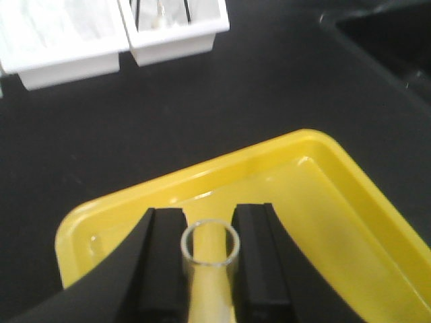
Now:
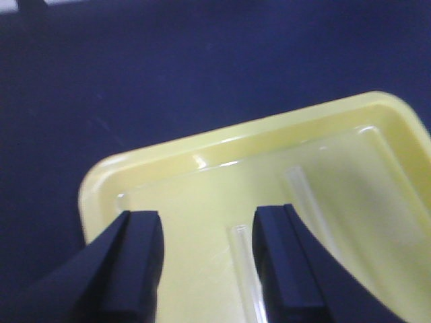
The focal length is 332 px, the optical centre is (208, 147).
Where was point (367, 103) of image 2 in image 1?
[299, 138]
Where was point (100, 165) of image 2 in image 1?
[74, 212]
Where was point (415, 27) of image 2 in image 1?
[336, 74]
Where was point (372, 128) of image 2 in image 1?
[307, 158]
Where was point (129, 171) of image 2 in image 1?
[100, 214]
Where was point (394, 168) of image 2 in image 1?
[331, 189]
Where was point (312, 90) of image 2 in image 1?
[256, 132]
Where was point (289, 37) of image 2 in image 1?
[233, 92]
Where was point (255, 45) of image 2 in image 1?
[205, 100]
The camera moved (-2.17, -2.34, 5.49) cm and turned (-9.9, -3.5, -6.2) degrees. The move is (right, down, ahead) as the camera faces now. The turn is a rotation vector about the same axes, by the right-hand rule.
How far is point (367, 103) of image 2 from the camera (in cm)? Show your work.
In image 1: (299, 138)
Lens distortion: small
Without the rotation = (299, 138) rotated by (9.9, 3.5, 6.2) degrees = (327, 91)
Shift in x = 327 - 367 = -40 px
Pixels from centre = 327 - 208 = 119 px
Depth = (focal length * move right - pixels from centre * move ahead) / shift = (332 * (-2.17) - 119 * 5.49) / (-40) = (-720.44 - 653.31) / (-40) = -1373.75 / (-40) = 34.3 cm
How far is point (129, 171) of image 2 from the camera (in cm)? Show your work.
In image 1: (100, 214)
Lens distortion: small
Without the rotation = (100, 214) rotated by (9.9, 3.5, 6.2) degrees = (120, 145)
Shift in y = 145 - 171 = -26 px
Pixels from centre = 145 - 147 = -2 px
Depth = (focal length * move down - pixels from centre * move ahead) / shift = (332 * (-2.34) - (-2) * 5.49) / (-26) = (-776.88 - (-10.98)) / (-26) = -765.9 / (-26) = 29.5 cm
